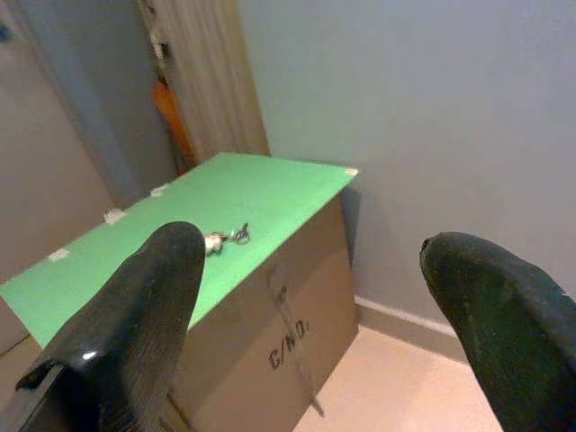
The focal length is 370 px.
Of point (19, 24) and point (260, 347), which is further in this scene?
point (19, 24)

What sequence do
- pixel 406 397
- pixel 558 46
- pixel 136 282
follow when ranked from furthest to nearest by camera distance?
pixel 406 397 → pixel 558 46 → pixel 136 282

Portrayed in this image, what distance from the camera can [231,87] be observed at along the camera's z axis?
1019mm

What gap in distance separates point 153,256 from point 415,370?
0.93 m

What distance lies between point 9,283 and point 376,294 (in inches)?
31.32

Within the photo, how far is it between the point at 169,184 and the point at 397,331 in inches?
26.90

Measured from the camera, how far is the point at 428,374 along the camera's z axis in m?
0.86

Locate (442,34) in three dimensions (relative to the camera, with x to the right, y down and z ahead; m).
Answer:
(0.226, -0.271, 0.546)

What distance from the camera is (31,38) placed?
1.06 meters

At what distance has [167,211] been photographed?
781 mm

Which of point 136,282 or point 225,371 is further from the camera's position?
point 225,371

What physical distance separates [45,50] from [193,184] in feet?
2.27

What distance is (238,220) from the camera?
0.68 meters

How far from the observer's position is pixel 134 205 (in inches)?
33.31

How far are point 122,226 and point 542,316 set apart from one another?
815 mm

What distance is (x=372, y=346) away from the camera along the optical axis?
37.59 inches

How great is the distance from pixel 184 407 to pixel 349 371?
0.48m

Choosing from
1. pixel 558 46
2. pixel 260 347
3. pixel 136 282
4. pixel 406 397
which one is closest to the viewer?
pixel 136 282

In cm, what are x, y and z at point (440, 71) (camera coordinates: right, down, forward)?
(23.5, -22.8, 57.6)

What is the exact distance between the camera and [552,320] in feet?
0.20

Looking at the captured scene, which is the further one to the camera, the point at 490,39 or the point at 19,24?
the point at 19,24

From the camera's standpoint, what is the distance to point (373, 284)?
935mm

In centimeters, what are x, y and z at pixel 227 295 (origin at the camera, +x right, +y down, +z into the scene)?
(-9.1, 11.3, 52.0)
